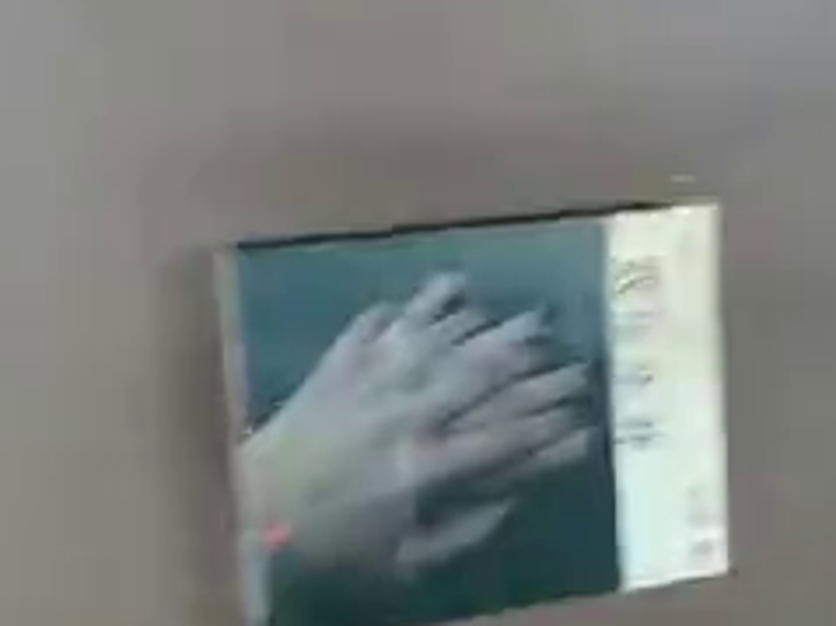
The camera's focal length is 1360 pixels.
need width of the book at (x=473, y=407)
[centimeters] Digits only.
21.3
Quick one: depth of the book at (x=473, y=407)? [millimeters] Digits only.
556
